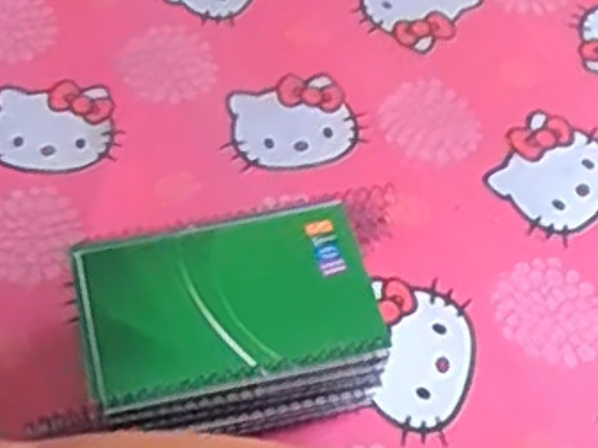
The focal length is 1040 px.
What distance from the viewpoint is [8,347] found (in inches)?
22.56

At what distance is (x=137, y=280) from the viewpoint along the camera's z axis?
1.580ft

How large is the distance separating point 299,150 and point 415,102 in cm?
8.6

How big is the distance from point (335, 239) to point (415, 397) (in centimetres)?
11.0

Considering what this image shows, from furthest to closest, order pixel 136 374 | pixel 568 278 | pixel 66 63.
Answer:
pixel 66 63
pixel 568 278
pixel 136 374

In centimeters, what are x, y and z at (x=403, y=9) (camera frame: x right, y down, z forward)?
(7.3, -15.1, 73.0)

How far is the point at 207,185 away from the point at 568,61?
26.5 centimetres

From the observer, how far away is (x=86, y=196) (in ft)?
2.06

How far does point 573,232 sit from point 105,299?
0.968ft

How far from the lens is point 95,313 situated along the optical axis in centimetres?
47.7

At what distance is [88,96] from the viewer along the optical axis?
0.67 m

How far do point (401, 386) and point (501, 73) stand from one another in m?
0.24

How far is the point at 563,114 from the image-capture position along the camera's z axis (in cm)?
67.7

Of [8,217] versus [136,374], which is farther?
[8,217]

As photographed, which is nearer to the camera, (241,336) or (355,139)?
(241,336)

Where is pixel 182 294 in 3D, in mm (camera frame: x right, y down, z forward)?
(-53, 32, 475)

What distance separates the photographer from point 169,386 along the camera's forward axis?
0.46m

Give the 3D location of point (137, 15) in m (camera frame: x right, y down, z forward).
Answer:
(-0.111, -0.144, 0.708)

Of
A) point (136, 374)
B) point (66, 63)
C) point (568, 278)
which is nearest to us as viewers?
point (136, 374)

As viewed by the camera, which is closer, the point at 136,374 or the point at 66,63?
the point at 136,374

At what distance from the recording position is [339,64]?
0.70m

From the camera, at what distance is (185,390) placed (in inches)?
18.37

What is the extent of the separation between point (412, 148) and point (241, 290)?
21.8 centimetres
